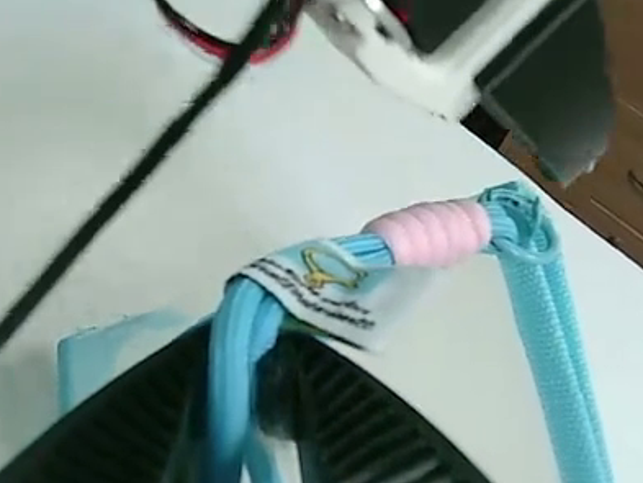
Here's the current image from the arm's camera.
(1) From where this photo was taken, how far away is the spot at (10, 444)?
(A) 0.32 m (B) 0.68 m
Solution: (A)
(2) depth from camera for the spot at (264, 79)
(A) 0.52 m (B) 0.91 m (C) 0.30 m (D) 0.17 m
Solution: (A)
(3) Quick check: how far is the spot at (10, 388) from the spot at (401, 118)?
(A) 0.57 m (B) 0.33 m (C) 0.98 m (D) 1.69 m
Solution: (B)
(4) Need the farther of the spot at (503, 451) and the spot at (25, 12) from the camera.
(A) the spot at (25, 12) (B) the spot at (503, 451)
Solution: (A)
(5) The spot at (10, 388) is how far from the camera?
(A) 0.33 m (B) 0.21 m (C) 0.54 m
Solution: (A)
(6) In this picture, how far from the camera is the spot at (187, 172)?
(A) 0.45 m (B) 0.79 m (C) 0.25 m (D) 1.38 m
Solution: (A)
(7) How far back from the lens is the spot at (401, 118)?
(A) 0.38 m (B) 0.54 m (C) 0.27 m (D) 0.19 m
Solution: (B)
